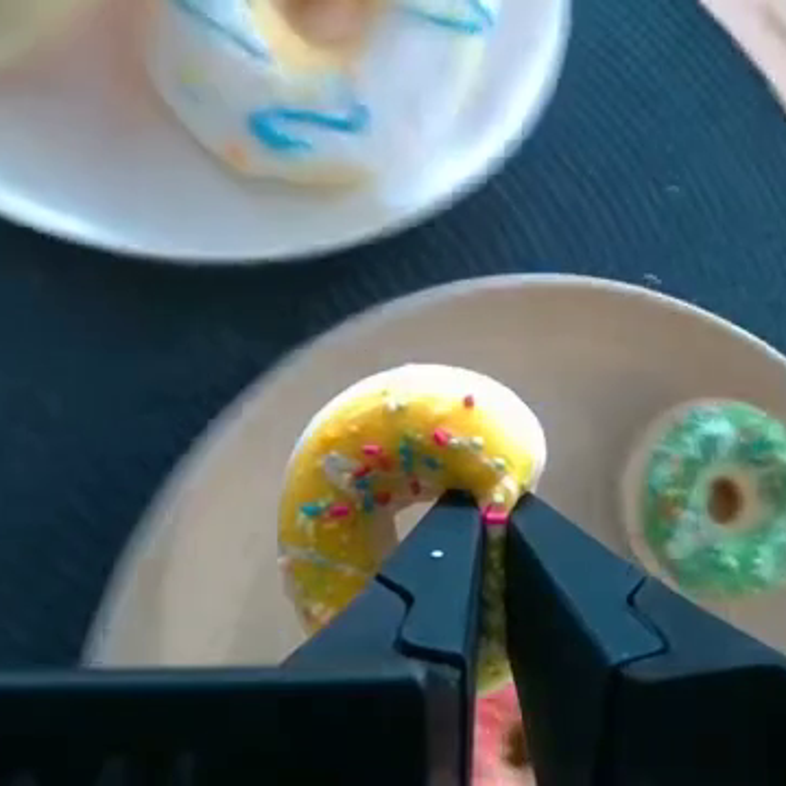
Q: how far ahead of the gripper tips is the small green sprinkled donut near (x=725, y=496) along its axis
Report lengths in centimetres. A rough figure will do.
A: 6 centimetres
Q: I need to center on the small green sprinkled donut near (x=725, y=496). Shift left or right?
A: Right
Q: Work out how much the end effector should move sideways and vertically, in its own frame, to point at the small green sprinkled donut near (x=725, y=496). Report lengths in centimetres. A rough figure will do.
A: 6 centimetres right, 3 centimetres down
